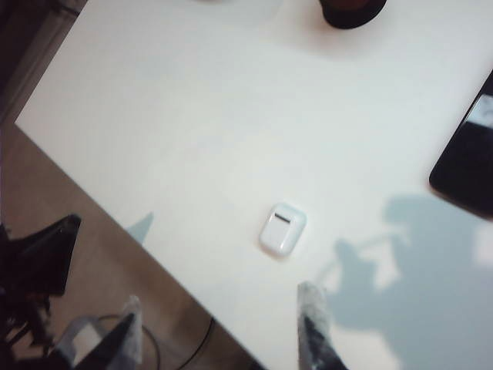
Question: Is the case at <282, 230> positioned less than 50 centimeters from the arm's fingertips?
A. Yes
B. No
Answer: A.

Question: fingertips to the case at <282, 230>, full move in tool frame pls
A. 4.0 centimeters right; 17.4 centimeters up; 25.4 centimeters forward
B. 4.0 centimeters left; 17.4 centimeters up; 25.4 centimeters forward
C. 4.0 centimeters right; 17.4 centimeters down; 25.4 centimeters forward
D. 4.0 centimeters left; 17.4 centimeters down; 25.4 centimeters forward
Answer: C.

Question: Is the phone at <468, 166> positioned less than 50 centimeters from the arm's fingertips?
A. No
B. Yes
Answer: B.

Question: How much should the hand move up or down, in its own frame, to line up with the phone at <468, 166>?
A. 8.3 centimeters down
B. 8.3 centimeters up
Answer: A.

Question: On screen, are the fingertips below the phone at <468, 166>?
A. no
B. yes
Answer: B.

